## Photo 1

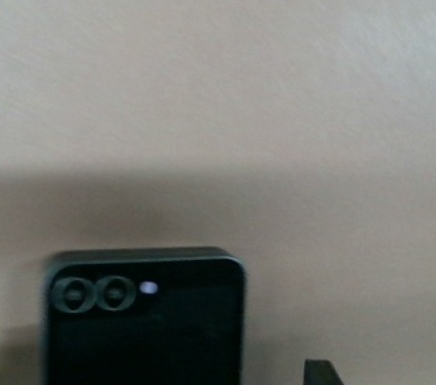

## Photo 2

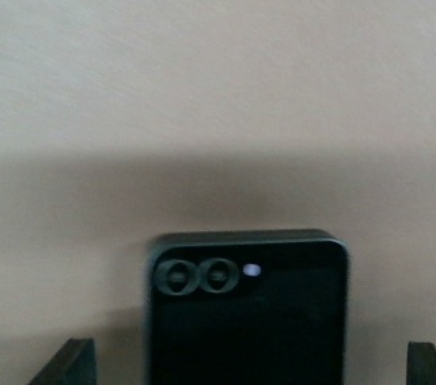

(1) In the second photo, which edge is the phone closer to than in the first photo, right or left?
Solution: right
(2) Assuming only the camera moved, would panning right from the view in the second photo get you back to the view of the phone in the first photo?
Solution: yes
